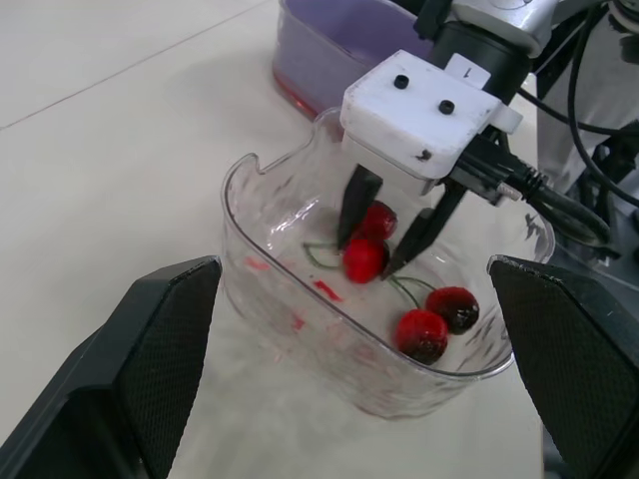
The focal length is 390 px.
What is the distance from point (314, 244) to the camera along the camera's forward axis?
0.843ft

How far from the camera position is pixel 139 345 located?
6.0cm

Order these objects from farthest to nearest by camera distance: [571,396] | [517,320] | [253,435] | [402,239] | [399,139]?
[402,239]
[253,435]
[399,139]
[517,320]
[571,396]

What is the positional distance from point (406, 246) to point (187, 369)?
18.3cm

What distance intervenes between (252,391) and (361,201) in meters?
0.123

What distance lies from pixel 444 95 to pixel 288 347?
138 millimetres

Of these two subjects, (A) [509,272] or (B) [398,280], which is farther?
(B) [398,280]

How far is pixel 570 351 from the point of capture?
0.223 feet

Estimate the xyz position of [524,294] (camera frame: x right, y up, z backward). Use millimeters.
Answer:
(45, -12, -86)

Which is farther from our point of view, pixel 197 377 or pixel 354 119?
pixel 354 119

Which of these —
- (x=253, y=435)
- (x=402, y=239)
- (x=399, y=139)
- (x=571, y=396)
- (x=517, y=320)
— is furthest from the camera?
(x=402, y=239)

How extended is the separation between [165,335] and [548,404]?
0.072 m

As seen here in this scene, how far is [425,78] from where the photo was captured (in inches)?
5.77

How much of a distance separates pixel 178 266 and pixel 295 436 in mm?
126

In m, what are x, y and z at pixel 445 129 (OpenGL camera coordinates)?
(0.042, 0.038, -0.132)

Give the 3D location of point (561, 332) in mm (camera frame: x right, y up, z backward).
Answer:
(44, -17, -71)

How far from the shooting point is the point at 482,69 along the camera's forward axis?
0.169 m

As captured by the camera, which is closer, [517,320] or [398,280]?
[517,320]

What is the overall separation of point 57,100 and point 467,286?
0.328m

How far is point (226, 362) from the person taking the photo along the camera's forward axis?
19.1 cm

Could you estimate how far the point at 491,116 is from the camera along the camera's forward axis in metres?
0.147

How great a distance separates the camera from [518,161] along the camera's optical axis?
0.469 feet

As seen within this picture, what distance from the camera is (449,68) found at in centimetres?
17.3
